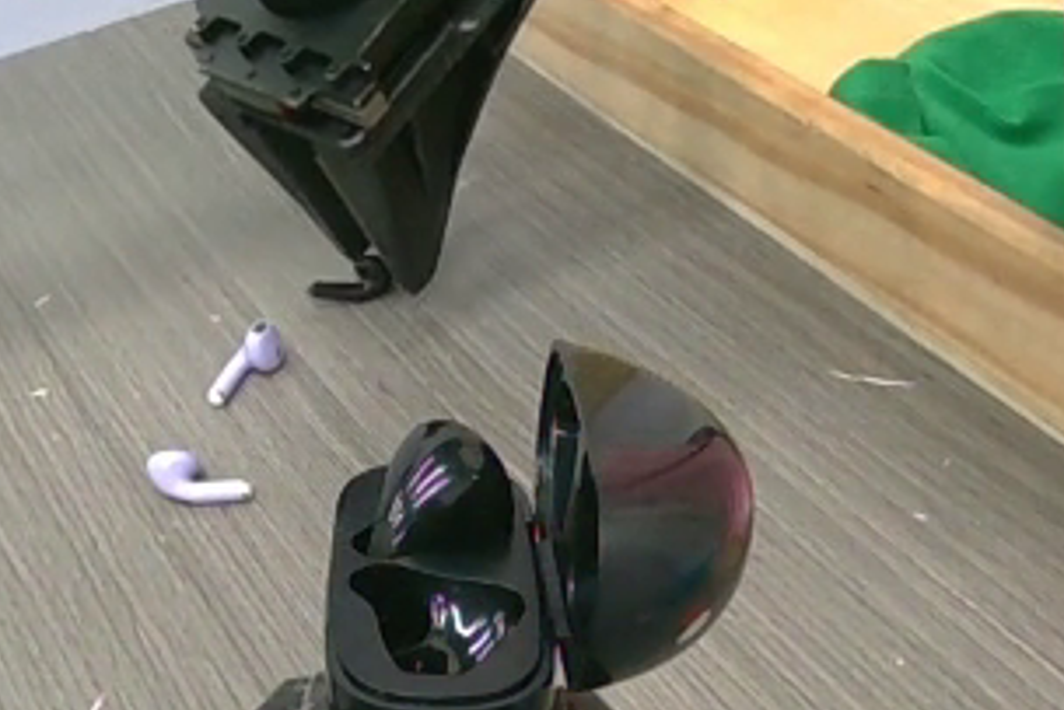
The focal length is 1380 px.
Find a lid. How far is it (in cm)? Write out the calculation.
Location: (642, 480)
Opposite edges: (644, 372), (644, 669)
Span in the image = 669 - 372 = 297 px
Real span ≈ 2.7 cm
Distance from the camera = focal length × real span / span in the image = 1380 × 2.7 / 297 = 12.5 cm
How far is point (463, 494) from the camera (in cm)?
13.3
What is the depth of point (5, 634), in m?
0.378
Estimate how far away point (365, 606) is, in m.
0.125
